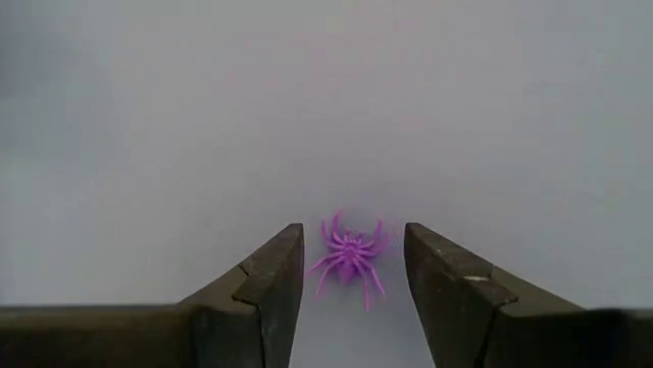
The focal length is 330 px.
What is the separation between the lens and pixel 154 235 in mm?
128

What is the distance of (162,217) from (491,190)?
12.4 centimetres

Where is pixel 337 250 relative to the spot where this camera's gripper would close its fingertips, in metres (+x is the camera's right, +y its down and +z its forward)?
(-0.006, 0.006, 0.012)

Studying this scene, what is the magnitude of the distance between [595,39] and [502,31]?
0.107 feet

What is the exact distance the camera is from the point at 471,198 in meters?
0.119

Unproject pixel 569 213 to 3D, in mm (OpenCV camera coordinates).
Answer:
(86, 10, 115)

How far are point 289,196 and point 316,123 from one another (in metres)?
0.030

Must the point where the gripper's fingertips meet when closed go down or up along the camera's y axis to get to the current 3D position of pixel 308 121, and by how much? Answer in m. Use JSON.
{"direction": "up", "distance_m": 0.042}

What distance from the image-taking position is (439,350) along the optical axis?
0.287 ft

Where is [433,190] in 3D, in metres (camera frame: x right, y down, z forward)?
(0.039, 0.002, 0.120)

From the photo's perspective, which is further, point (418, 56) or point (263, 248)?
point (418, 56)

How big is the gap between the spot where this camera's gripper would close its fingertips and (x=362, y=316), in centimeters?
3.1

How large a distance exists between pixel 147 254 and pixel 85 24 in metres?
0.100

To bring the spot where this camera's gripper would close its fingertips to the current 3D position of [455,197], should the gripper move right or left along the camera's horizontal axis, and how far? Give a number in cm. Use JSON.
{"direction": "right", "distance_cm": 3.6}

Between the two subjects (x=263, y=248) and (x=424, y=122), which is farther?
(x=424, y=122)

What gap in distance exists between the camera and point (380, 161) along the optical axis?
0.123 meters

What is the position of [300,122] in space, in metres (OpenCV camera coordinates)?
(-0.010, -0.023, 0.127)

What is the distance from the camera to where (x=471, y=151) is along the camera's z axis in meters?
0.120

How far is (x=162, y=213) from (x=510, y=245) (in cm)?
13.0

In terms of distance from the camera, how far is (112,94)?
134 millimetres

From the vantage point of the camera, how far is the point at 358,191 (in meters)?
0.122

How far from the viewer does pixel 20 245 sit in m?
0.132

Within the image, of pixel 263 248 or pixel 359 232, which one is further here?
pixel 359 232

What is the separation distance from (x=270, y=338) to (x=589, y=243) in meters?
0.114

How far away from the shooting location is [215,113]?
0.426ft
